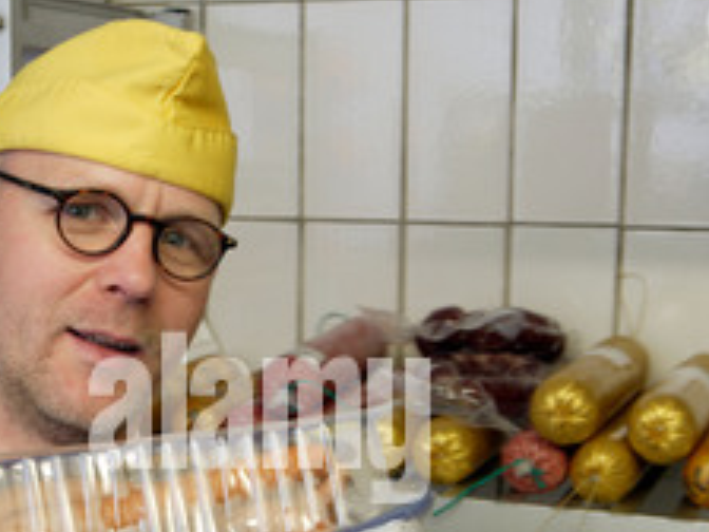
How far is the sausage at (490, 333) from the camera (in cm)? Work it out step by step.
Endpoints: (414, 330), (567, 336)
True size ≈ 18.3 cm
Size in pixels = sqrt((567 - 414)^2 + (336 - 330)^2) = 153 px
Focal length ≈ 1380 px
Depth = focal length * true size / size in pixels = 1380 * 18.3 / 153 = 165.1 cm
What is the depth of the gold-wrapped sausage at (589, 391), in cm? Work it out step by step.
Endpoints: (538, 435), (640, 342)
True size ≈ 14.2 cm
Size in pixels = sqrt((640 - 538)^2 + (435 - 342)^2) = 138 px
Depth = focal length * true size / size in pixels = 1380 * 14.2 / 138 = 142.0 cm
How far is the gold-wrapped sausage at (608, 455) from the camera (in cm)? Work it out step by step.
Endpoints: (624, 414), (589, 505)
True size ≈ 10.0 cm
Size in pixels = sqrt((624 - 589)^2 + (505 - 414)^2) = 97 px
Depth = focal length * true size / size in pixels = 1380 * 10.0 / 97 = 142.3 cm
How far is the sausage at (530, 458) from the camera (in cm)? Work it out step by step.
Endpoints: (500, 462), (569, 462)
True size ≈ 7.4 cm
Size in pixels = 569 - 500 = 69 px
Depth = focal length * true size / size in pixels = 1380 * 7.4 / 69 = 148.0 cm
